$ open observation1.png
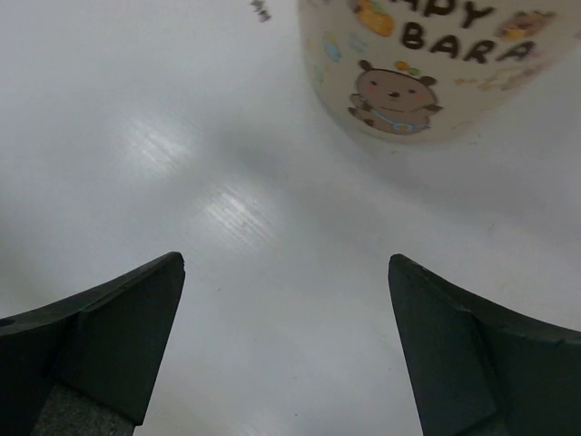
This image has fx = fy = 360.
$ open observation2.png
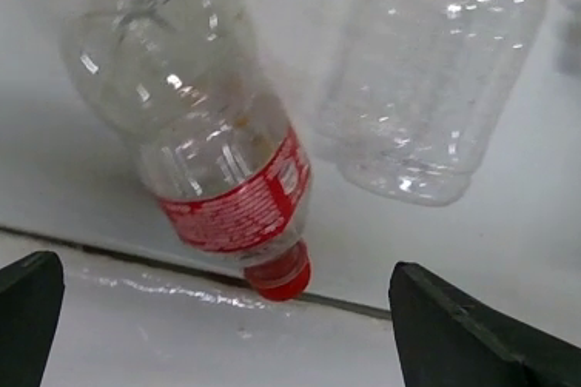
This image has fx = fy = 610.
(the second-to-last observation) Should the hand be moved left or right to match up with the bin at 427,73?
It's right for the bin at 427,73.
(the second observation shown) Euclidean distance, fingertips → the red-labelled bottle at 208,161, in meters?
About 0.072 m from the red-labelled bottle at 208,161.
